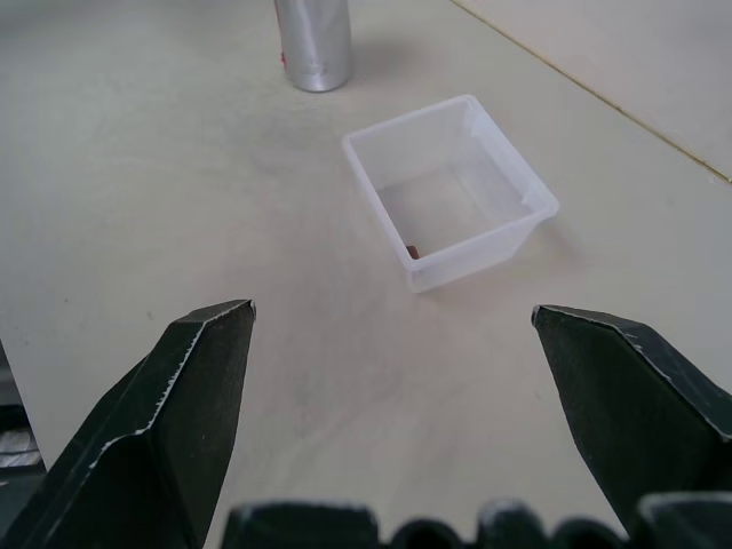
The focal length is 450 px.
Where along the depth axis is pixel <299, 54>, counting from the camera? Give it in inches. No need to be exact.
Approx. 12 in
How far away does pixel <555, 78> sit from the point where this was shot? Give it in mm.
Approx. 311 mm
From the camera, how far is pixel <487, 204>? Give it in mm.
Approx. 256 mm
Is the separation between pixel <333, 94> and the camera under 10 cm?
Nope
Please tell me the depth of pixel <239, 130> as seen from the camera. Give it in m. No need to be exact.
Approx. 0.30 m
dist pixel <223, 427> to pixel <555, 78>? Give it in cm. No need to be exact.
Approx. 33 cm
